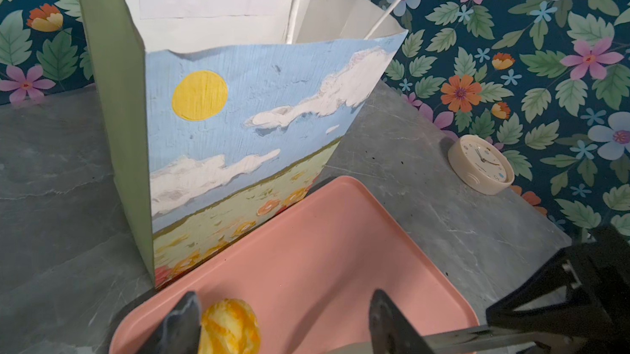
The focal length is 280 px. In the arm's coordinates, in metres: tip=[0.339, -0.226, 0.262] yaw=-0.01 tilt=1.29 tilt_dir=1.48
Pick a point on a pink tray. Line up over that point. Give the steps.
Pink tray: at (336, 239)
Spot straight below the gripper: below the image
Gap right in the image ≈ 0.147 m
Gap up in the image ≈ 0.170 m
Image right, in the arm's axes = (cos(yaw), sin(yaw)) = (cos(-0.01), sin(-0.01)) = (1.000, -0.010)
Image up, in the arm's axes = (-sin(yaw), cos(yaw)) = (0.010, 1.000)
Move = gap right × image right + gap up × image up = 0.147 × (1.000, -0.010) + 0.170 × (0.010, 1.000) = (0.149, 0.169) m
Target = tip + move = (0.339, -0.226) + (0.149, 0.169) = (0.488, -0.057) m
Distance to move = √(0.149² + 0.169²) = 0.225 m
Lined up before the move (within 0.02 m)? 0.225 ≥ 0.02, so no
